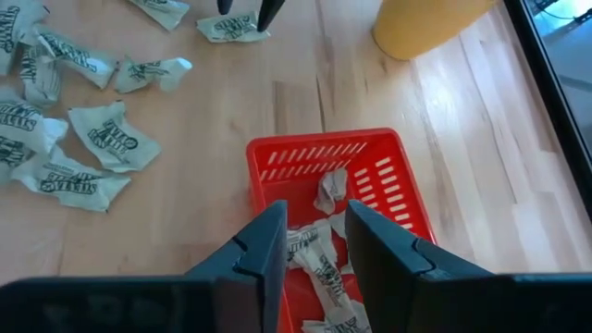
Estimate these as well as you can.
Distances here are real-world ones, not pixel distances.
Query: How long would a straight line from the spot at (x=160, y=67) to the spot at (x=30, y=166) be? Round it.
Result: That's roughly 9 cm.
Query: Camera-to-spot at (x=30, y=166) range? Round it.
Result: Its depth is about 17 cm.
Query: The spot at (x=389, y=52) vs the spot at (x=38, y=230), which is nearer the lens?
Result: The spot at (x=38, y=230).
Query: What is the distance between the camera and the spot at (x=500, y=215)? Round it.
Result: 31 cm from the camera.
